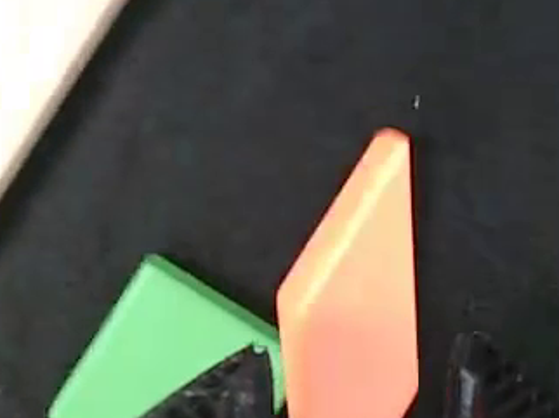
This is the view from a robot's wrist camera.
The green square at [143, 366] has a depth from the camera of 0.14 meters.
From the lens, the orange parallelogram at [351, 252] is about 0.13 meters away.
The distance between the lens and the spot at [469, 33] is 0.14 meters.
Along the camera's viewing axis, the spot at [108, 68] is 0.14 meters out.
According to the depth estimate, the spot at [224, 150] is 0.14 meters from the camera.
